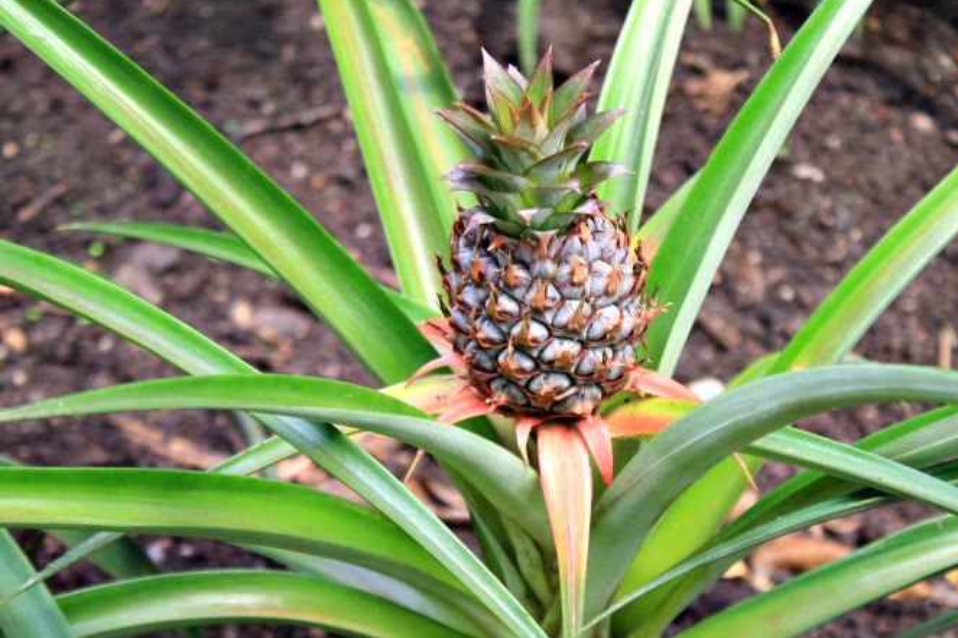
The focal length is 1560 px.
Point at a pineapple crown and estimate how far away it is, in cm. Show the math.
Position in the image: (531, 149)
Edges: (529, 230), (546, 51)
Span in the image = √((546 − 529)² + (230 − 51)²) = 180 px
Physical span ≈ 8.3 cm
Depth = focal length × physical span / span in the image = 1560 × 8.3 / 180 = 71.9 cm
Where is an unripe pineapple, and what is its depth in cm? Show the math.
Position in the image: (542, 253)
Edges: (513, 68), (557, 414)
Span in the image = √((557 − 513)² + (414 − 68)²) = 349 px
Physical span ≈ 16.3 cm
Depth = focal length × physical span / span in the image = 1560 × 16.3 / 349 = 72.9 cm
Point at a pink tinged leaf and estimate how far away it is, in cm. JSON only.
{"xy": [567, 517], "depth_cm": 72.2}
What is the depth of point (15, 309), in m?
1.318
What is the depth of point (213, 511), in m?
0.706
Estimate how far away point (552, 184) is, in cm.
71.8
